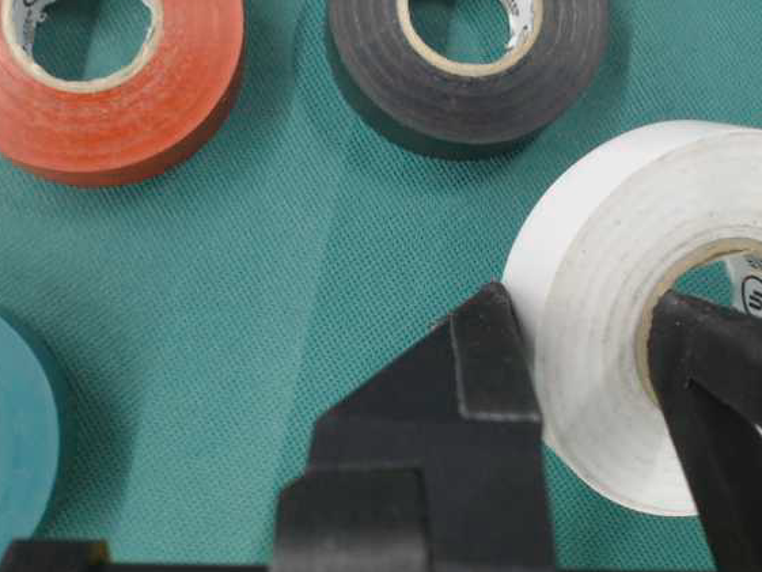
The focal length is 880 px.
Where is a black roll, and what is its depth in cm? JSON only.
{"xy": [438, 105], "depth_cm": 21.3}
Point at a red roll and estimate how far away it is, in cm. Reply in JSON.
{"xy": [112, 131], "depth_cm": 20.3}
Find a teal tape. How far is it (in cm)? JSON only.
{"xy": [3, 377], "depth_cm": 19.5}
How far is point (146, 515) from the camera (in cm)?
21.3
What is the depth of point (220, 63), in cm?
20.8
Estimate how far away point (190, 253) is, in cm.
22.0
